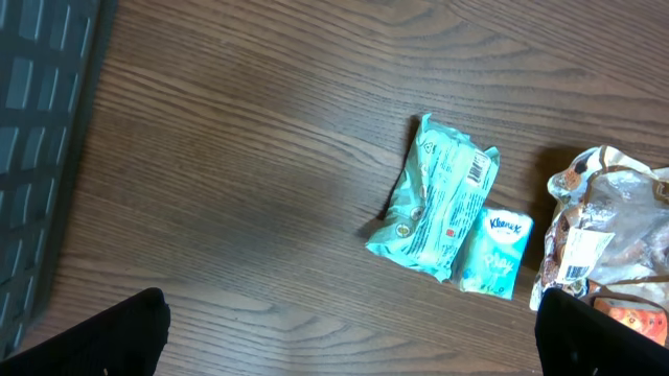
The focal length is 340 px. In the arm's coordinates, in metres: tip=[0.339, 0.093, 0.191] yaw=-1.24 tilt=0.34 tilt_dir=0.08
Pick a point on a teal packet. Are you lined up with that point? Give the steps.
Teal packet: at (450, 172)
Where the gripper would land: (314, 199)
Error right in the image ≈ 0.108 m
Error up in the image ≈ 0.026 m
Image right, in the arm's axes = (cos(yaw), sin(yaw)) = (cos(-1.24), sin(-1.24)) = (0.325, -0.946)
Image up, in the arm's axes = (-sin(yaw), cos(yaw)) = (0.946, 0.325)
Move = error right · image right + error up · image up = 0.108 · (0.325, -0.946) + 0.026 · (0.946, 0.325) = (0.060, -0.094) m
Target = tip + move = (0.339, 0.093) + (0.060, -0.094) = (0.399, -0.001) m
Length of the move = √(0.060² + (-0.094)²) = 0.112 m
Lined up (within 0.02 m)? 0.112 ≥ 0.02, so no
